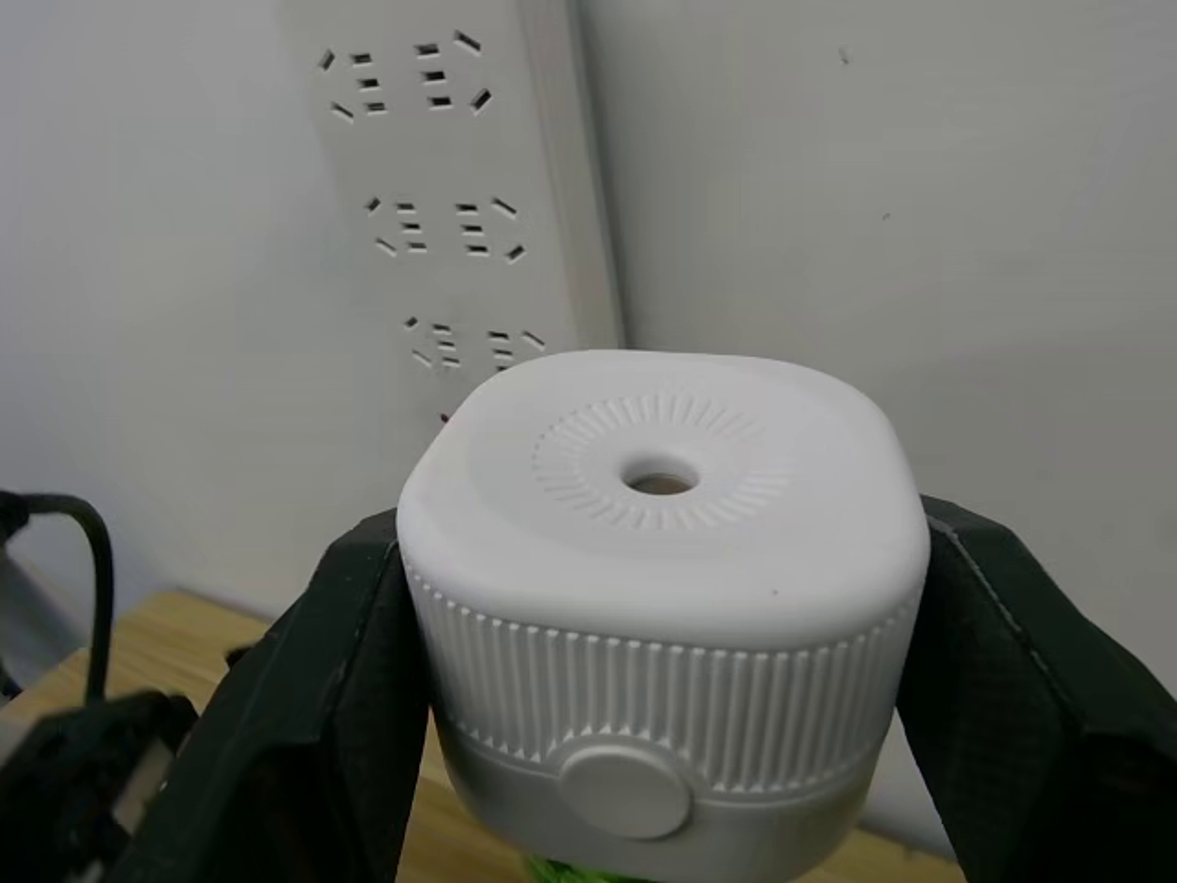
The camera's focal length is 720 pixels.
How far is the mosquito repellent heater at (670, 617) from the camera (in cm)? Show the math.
Physical size ≈ 4.8 cm
Opposite edges: (416, 604), (910, 630)
Size in the image = √((910 - 416)² + (630 - 604)²) = 495 px
Distance from the camera = focal length · physical size / size in the image = 720 · 4.8 / 495 = 7.0 cm
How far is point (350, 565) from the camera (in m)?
0.077
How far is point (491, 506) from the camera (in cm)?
7.3
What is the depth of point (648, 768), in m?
0.067
